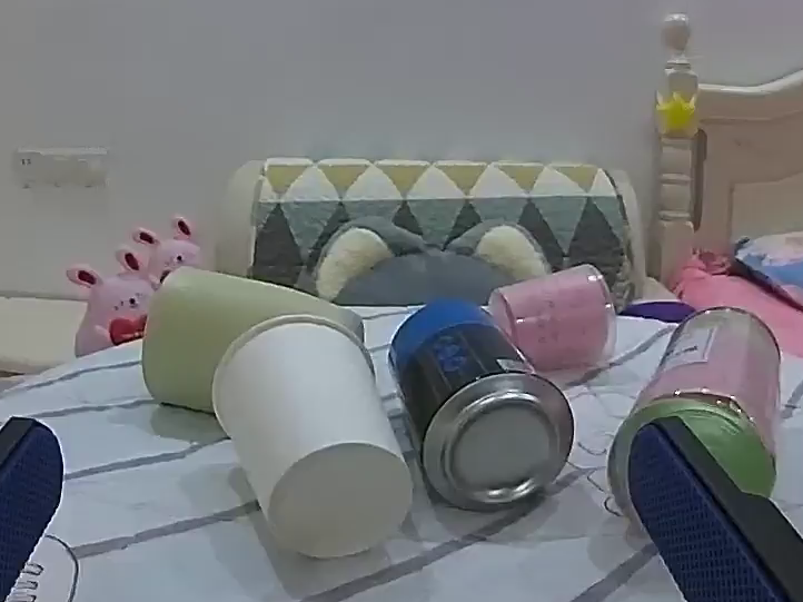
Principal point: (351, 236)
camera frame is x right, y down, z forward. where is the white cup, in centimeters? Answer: (-1.6, 6.5, 24.3)
